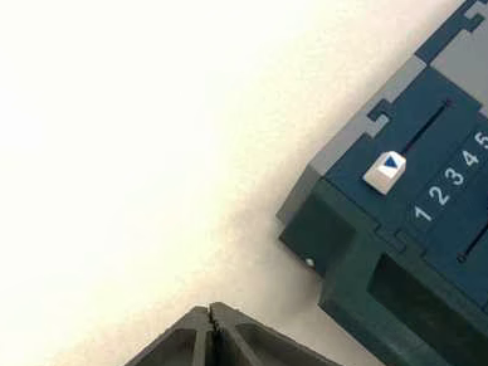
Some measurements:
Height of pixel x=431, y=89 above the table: 3.4 inches
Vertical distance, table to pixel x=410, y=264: 3.4 inches
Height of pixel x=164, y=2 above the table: 0.0 inches
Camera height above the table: 13.5 inches
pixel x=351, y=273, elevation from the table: 3.4 inches
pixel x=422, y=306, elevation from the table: 2.9 inches
